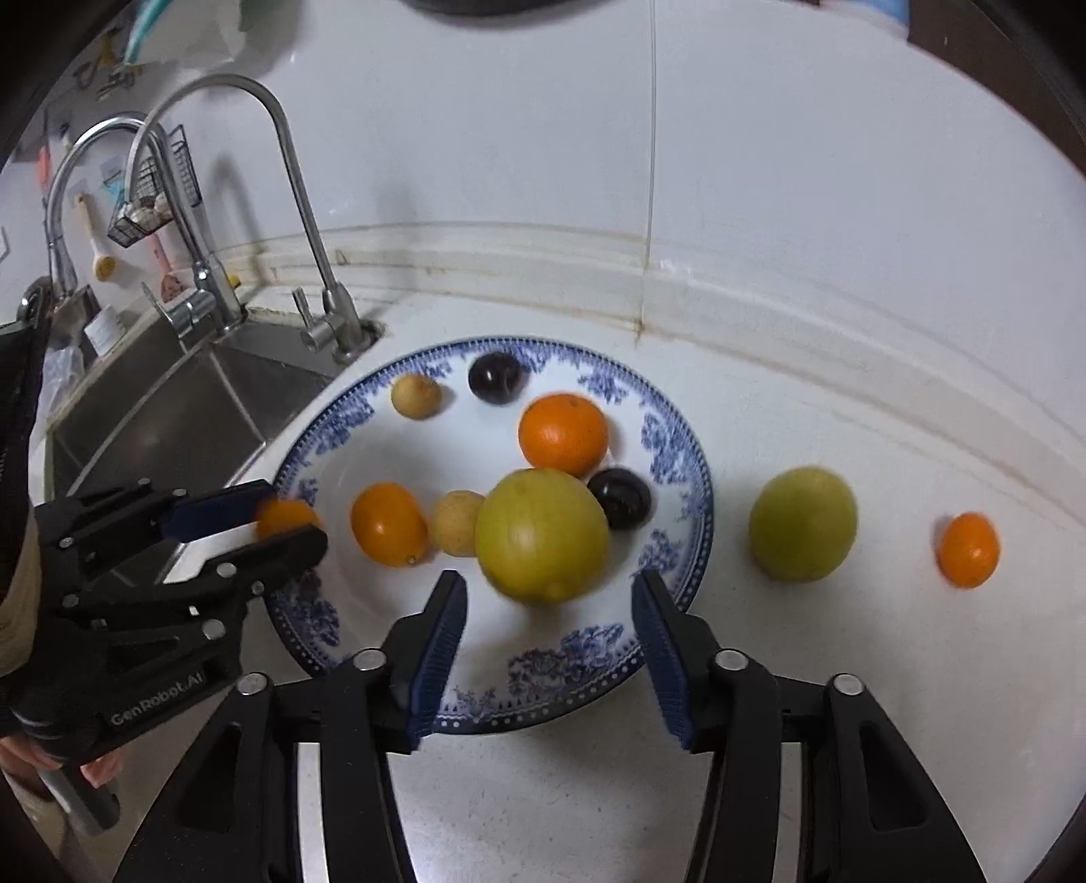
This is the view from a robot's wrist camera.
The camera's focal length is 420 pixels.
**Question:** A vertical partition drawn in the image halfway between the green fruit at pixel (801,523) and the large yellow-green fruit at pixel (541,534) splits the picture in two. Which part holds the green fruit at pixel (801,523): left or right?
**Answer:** Right

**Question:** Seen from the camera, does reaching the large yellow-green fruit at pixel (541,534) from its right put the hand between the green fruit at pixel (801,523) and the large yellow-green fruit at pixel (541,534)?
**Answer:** Yes

